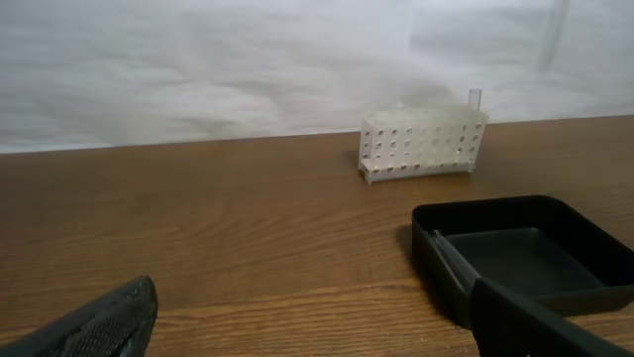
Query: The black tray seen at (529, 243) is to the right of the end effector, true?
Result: Yes
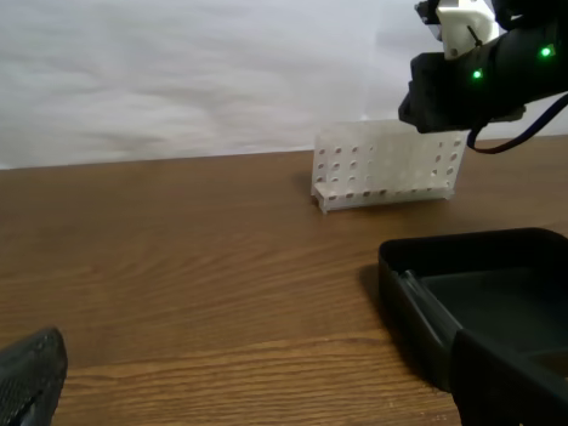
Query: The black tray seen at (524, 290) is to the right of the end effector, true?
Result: Yes
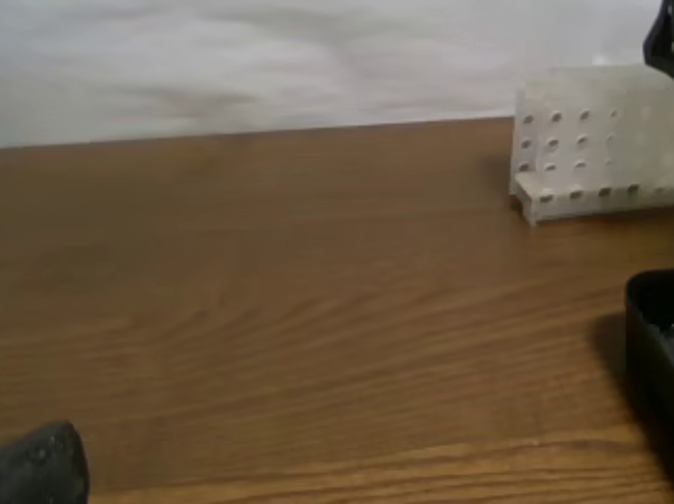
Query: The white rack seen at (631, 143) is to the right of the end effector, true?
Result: Yes
